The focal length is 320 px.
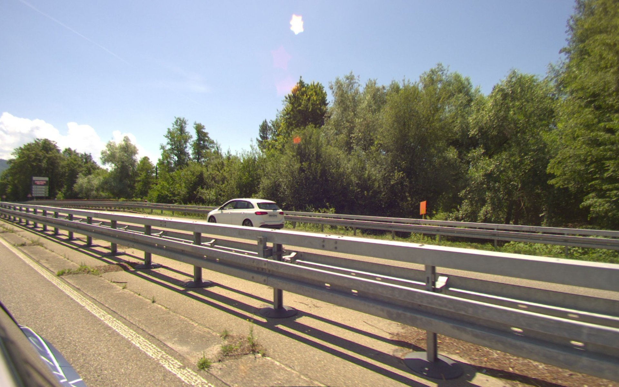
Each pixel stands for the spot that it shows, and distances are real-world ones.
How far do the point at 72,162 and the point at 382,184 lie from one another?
78.6 m

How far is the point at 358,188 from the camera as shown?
2280 cm

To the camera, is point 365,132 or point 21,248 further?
point 365,132

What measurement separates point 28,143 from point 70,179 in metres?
19.2

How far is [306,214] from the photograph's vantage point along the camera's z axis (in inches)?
483

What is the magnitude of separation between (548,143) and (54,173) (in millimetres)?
96402

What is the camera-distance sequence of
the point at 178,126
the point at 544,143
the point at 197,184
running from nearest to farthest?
the point at 544,143
the point at 197,184
the point at 178,126

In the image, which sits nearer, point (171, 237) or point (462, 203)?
point (171, 237)

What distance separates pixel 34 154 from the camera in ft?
256

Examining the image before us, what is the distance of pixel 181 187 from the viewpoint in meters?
32.1

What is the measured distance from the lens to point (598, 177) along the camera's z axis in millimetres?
14222

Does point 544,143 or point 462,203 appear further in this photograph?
point 462,203

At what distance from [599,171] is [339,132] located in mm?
20094

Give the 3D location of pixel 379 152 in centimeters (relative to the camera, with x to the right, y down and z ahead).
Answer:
(634, -327, 2709)

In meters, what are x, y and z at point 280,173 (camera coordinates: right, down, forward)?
(-2.00, -1.49, 26.70)

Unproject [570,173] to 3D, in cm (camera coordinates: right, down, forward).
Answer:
(1240, -89, 1503)

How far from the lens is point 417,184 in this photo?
23293 millimetres

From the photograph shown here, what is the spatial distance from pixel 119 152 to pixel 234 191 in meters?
63.1

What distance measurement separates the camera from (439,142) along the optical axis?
23635 mm

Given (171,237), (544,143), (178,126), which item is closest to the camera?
(171,237)

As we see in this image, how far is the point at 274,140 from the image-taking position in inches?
1766

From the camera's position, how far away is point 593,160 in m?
13.5

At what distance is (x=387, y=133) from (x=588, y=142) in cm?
1226
